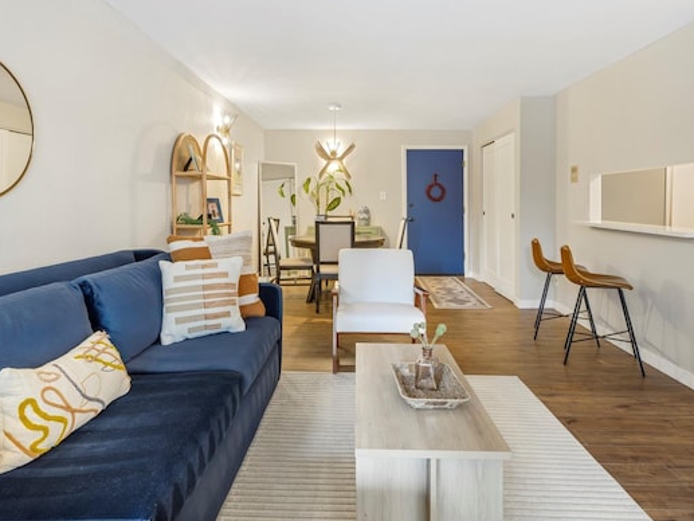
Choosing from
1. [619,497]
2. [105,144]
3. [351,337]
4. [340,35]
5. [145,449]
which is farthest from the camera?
[351,337]

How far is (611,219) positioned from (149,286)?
3970 millimetres

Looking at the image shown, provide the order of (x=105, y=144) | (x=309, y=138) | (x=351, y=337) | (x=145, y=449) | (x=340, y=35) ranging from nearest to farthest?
(x=145, y=449)
(x=105, y=144)
(x=340, y=35)
(x=351, y=337)
(x=309, y=138)

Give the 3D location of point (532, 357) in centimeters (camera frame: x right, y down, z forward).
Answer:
(134, 71, 361)

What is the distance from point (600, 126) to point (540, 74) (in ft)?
2.23

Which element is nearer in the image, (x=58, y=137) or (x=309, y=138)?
(x=58, y=137)

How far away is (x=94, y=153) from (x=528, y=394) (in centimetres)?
280

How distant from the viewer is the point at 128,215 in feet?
9.86

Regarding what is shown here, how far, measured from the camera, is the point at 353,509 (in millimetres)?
1769

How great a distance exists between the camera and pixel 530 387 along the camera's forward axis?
9.90 feet

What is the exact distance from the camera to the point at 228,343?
223cm

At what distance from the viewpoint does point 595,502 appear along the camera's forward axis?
6.03ft

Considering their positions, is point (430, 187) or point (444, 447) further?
point (430, 187)

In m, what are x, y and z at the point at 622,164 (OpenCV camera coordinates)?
(2.10, -0.73, 3.84)

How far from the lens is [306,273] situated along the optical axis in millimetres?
7471

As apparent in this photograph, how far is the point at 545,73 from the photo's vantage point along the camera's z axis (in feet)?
14.0

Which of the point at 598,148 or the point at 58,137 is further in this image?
the point at 598,148

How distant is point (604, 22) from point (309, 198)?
475cm

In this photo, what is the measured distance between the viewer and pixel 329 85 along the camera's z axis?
15.1 feet

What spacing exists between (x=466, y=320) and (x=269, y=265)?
3092 millimetres

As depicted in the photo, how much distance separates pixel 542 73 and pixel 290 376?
331 centimetres

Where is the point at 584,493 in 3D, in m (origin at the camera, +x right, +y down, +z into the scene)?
(0.90, 0.89, 1.90)

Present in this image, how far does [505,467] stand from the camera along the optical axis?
6.82ft
